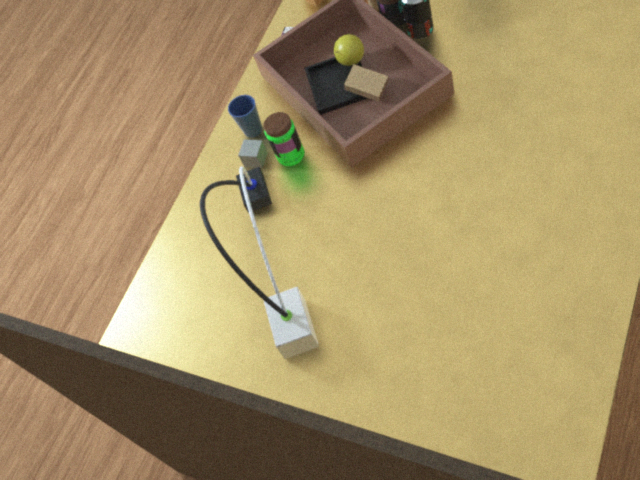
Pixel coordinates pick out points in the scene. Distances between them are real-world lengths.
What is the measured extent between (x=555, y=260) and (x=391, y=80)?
2.012 feet

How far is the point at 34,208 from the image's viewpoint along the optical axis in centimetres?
277.3

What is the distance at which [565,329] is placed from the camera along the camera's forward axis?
4.741 ft

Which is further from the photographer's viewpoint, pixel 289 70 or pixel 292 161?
pixel 289 70

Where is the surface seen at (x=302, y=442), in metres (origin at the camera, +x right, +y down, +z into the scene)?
(-0.024, 0.283, 1.085)

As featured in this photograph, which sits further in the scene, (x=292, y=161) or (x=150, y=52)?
(x=150, y=52)

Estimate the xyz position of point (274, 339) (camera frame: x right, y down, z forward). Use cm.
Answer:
(-8.8, 19.3, 150.8)

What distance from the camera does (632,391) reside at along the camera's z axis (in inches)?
77.12

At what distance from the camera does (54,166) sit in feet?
9.38

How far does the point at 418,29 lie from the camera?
1.88 metres

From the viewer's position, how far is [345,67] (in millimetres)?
1911

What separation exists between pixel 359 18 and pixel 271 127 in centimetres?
46.8

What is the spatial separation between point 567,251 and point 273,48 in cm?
87.4

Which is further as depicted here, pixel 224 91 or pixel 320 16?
pixel 224 91

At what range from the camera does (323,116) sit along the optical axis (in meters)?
1.85

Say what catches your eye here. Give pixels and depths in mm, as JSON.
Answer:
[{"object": "cup", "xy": [246, 115], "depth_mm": 1794}, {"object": "jar", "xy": [284, 139], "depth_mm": 1713}]

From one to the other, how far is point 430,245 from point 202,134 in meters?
1.38

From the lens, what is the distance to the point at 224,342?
1602mm
